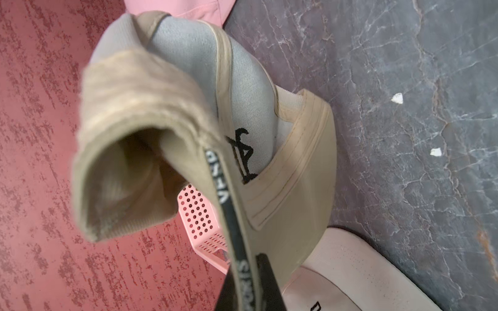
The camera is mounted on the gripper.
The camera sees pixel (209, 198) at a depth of 7.6 centimetres.
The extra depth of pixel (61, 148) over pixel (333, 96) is 20.8 centimetres.
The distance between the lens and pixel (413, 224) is 19.4 centimetres.
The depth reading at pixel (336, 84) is 20.5 centimetres.
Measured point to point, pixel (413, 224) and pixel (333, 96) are 13.5 centimetres apart.
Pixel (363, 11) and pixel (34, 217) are 59.5 centimetres apart.
